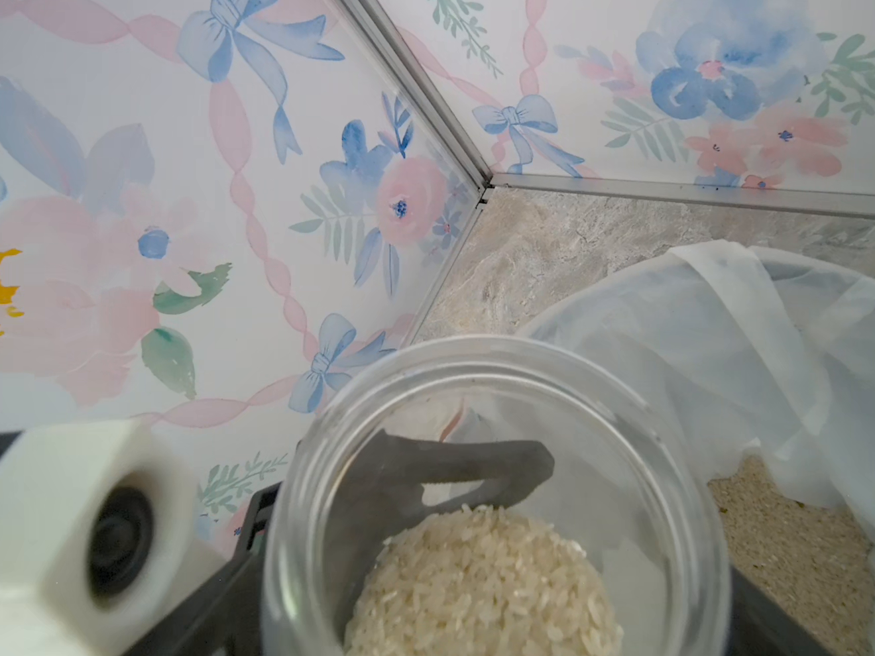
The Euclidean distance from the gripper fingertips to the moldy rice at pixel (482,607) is 0.012 metres.
